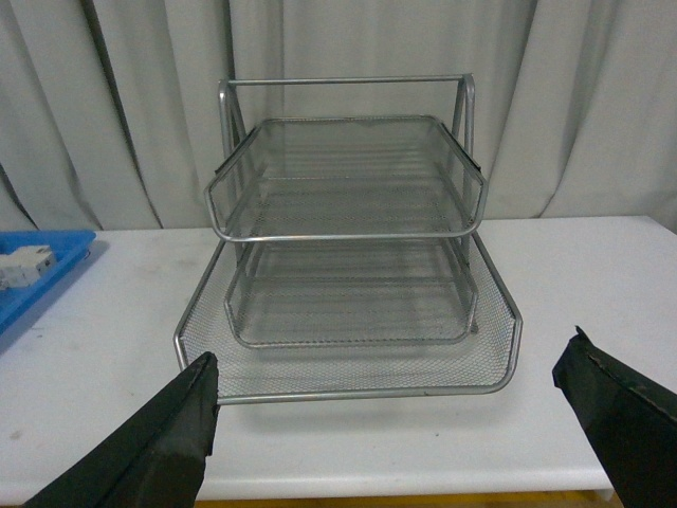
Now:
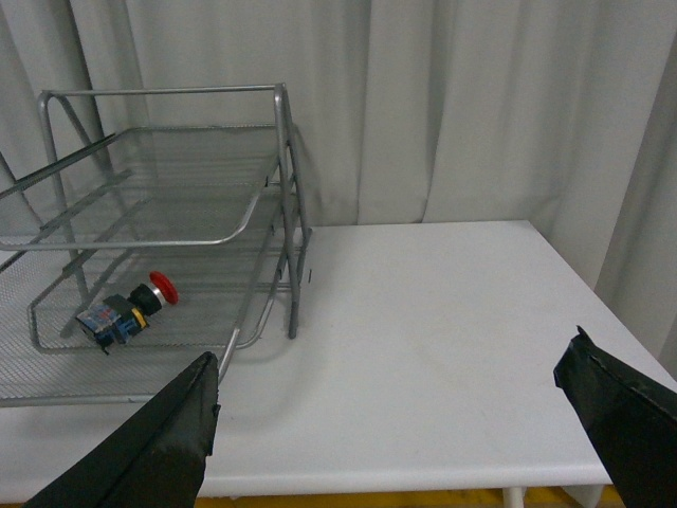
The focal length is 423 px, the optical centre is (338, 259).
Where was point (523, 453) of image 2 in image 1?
[530, 454]
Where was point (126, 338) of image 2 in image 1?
moved
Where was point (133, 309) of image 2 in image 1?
moved
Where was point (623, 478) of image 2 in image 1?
on the gripper
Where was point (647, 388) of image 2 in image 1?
on the gripper
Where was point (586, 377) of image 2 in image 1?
on the gripper
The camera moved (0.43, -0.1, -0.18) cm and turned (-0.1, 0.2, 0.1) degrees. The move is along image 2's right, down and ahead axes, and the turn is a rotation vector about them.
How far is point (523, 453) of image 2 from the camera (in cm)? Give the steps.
Same point in image 1: (530, 454)
Lens distortion: small
Without the rotation = (530, 454) rotated by (0.1, -0.2, -0.1) degrees = (528, 452)
Shift in x = 528 - 523 = 5 px, too small to triangulate
Depth by eye ≈ 36.0 cm
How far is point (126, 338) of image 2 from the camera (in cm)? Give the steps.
Same point in image 1: it moved, so can't triangulate
Depth by eye ≈ 40.7 cm
